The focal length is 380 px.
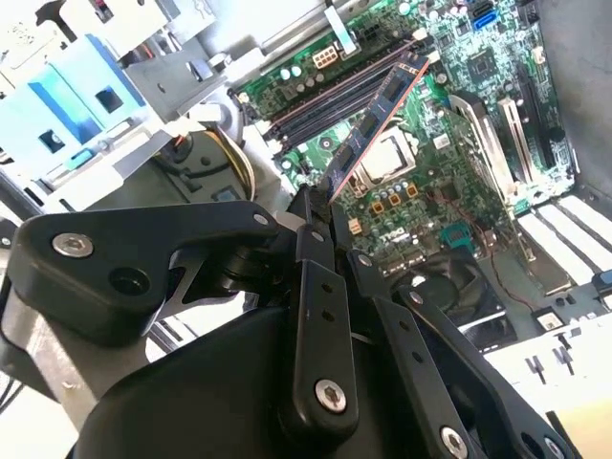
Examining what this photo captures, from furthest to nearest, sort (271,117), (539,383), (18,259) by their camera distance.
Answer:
(539,383) → (271,117) → (18,259)

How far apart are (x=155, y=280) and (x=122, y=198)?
252mm

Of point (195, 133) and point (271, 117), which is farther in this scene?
point (195, 133)

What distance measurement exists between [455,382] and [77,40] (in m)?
0.210

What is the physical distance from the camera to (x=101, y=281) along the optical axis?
6.5cm

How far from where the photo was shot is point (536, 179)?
366mm

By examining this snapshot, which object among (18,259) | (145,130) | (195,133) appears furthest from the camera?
(195,133)

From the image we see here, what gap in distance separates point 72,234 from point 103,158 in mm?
160

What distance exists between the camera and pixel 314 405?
0.061m

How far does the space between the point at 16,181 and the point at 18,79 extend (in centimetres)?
5.8

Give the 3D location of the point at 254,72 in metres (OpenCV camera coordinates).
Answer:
(-0.044, -0.139, 0.333)

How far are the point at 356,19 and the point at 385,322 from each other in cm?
28.8

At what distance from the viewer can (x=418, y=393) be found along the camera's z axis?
0.232 feet

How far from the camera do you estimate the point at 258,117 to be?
0.345 m

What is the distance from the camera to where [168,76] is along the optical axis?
237mm

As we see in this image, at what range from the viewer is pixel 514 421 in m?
0.080

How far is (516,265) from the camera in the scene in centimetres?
33.8

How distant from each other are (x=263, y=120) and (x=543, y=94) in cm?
24.8

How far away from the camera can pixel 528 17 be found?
0.294 meters

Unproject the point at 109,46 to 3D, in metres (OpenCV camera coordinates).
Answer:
(-0.097, -0.090, 0.185)

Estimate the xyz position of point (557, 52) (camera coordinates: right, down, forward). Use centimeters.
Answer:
(20.0, -14.0, 29.6)

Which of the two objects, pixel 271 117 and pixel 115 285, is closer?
pixel 115 285

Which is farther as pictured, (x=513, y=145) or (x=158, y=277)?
(x=513, y=145)
